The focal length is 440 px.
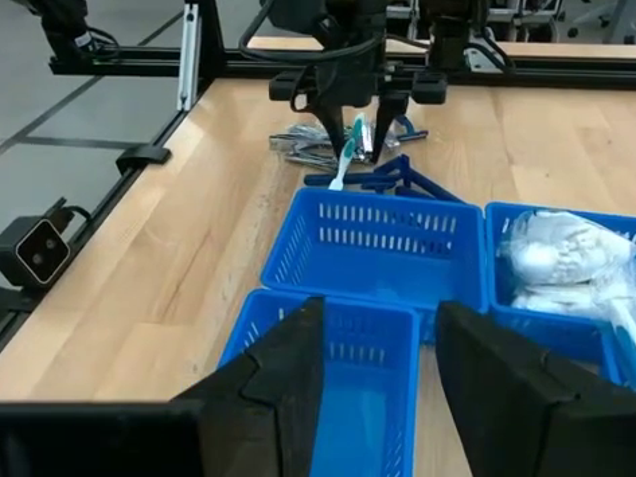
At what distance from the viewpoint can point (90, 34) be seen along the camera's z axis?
0.70 metres

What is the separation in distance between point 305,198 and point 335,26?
0.15m

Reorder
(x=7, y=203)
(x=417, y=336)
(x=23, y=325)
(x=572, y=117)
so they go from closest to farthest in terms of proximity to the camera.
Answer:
(x=417, y=336), (x=23, y=325), (x=572, y=117), (x=7, y=203)

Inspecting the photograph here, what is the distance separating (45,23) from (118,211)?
41.9 centimetres

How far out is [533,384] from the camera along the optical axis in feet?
0.20

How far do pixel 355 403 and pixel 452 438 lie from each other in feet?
0.21

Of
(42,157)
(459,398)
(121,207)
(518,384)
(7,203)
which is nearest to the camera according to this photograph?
(518,384)

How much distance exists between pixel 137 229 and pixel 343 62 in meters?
0.25

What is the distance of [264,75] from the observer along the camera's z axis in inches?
26.26

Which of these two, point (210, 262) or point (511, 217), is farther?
point (210, 262)

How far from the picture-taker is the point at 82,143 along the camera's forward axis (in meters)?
2.23

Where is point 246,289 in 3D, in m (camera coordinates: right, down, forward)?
(-0.059, 0.042, 0.362)

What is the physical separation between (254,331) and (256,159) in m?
0.28

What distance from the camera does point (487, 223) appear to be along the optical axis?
12.81 inches

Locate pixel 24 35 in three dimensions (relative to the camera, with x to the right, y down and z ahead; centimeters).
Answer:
(-230.4, -159.7, 347.5)

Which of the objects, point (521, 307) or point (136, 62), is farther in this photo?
point (136, 62)

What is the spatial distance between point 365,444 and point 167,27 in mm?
3622

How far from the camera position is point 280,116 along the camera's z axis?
1.905ft

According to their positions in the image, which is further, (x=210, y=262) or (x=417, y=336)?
(x=210, y=262)

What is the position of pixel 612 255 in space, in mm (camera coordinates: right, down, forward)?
(184, 11, 262)

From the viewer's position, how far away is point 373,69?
37.2 cm

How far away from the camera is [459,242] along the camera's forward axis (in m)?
0.35

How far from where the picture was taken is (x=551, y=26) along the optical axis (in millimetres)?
1950
